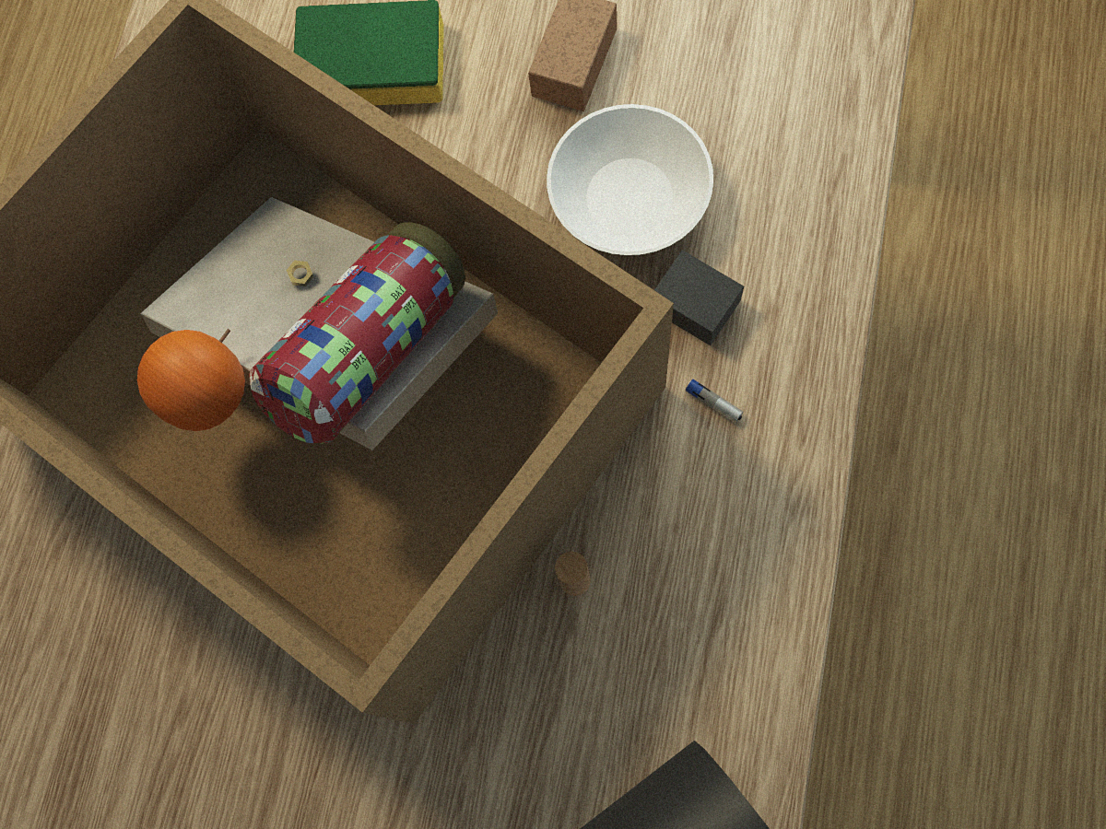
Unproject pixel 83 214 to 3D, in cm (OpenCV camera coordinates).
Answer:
(-32.9, -14.0, 86.2)

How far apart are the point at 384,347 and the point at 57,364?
32.1 cm

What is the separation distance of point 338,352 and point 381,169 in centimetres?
17.3

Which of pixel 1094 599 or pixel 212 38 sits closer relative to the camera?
pixel 212 38

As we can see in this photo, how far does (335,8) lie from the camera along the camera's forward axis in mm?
977

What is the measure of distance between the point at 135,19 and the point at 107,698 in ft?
1.81

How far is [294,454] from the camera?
0.91m

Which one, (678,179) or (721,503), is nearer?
(721,503)

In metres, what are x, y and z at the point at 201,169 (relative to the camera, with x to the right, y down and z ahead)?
(-0.271, -0.189, 0.950)

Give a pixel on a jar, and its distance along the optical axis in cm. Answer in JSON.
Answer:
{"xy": [358, 333], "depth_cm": 75.7}

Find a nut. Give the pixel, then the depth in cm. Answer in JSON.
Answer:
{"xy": [300, 265], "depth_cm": 87.5}

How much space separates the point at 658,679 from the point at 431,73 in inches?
19.26

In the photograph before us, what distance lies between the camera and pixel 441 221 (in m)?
0.87

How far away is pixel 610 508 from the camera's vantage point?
34.82 inches

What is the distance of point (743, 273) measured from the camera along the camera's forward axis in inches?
36.56

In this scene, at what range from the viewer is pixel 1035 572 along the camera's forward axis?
4.963 feet

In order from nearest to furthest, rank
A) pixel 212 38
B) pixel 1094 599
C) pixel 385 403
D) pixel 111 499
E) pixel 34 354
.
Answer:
1. pixel 111 499
2. pixel 385 403
3. pixel 212 38
4. pixel 34 354
5. pixel 1094 599

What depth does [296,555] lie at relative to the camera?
88.6 centimetres

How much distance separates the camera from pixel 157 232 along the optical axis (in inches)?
37.39
